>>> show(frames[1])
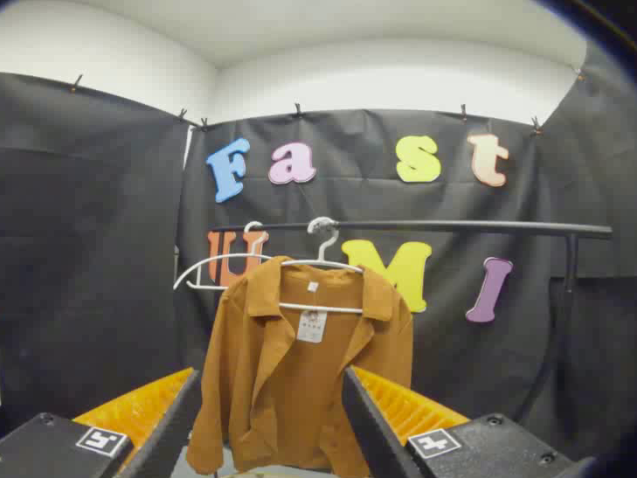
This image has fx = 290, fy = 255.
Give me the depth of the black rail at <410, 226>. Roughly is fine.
Close to 420 millimetres.
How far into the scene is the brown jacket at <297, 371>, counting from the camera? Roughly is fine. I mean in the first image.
Close to 510 millimetres.
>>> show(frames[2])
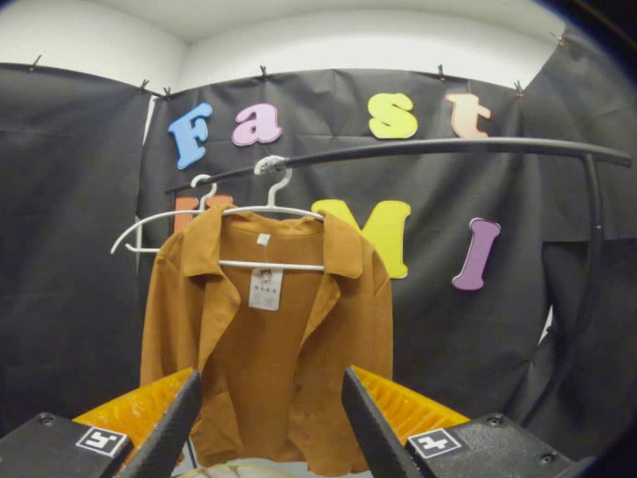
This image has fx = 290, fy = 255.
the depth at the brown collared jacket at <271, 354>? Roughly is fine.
427 millimetres from the camera.
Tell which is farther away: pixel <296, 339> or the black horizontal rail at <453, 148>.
Pixel <296, 339> is farther.
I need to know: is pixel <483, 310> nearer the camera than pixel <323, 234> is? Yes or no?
no
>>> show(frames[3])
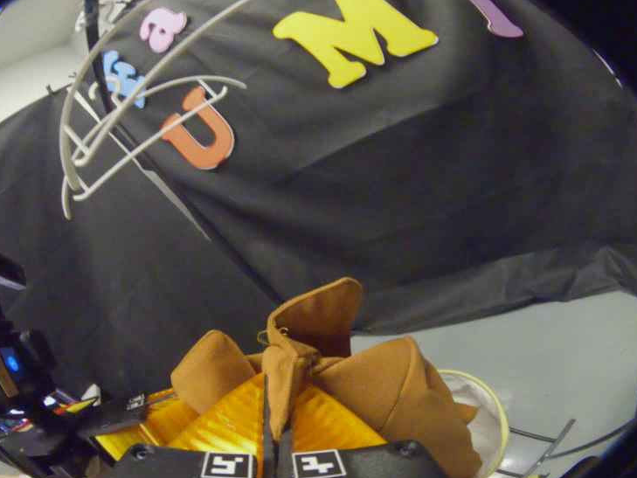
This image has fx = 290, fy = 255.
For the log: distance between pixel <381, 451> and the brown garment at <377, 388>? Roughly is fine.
Roughly 64 millimetres.
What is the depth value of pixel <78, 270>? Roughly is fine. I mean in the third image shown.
804 millimetres, roughly.
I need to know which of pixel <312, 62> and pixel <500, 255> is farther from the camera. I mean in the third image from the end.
It would be pixel <312, 62>.
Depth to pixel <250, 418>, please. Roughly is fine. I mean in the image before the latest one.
Estimated at 410 millimetres.
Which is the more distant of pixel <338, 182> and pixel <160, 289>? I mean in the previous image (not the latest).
Farther: pixel <338, 182>
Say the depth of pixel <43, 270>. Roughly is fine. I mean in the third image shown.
726 millimetres or so.
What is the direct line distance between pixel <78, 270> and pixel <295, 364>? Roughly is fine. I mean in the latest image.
The distance is about 1147 millimetres.
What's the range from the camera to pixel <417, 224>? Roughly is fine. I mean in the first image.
Approximately 409 millimetres.
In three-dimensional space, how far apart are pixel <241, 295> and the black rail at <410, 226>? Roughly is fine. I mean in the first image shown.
Somewhere around 331 millimetres.
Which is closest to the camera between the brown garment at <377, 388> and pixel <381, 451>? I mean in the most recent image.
The nearer one is pixel <381, 451>.
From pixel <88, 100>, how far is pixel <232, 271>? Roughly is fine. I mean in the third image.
~1035 millimetres
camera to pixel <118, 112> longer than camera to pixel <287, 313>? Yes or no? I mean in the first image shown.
yes
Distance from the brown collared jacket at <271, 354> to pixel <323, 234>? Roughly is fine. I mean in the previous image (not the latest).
Just about 241 millimetres.
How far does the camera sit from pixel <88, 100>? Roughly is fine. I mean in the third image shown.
It's about 707 millimetres away.
